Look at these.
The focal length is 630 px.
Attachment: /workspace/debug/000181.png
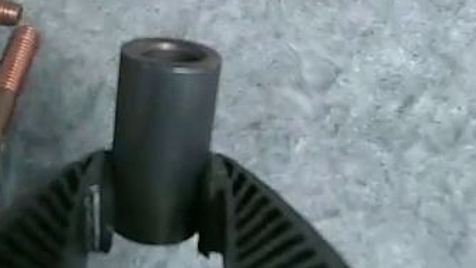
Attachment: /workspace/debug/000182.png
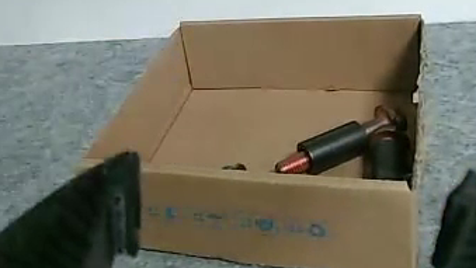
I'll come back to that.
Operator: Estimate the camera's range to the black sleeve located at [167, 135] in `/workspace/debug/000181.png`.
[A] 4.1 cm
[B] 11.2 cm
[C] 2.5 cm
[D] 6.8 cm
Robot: [B]
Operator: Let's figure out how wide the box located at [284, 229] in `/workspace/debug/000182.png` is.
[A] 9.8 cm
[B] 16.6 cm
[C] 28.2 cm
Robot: [B]
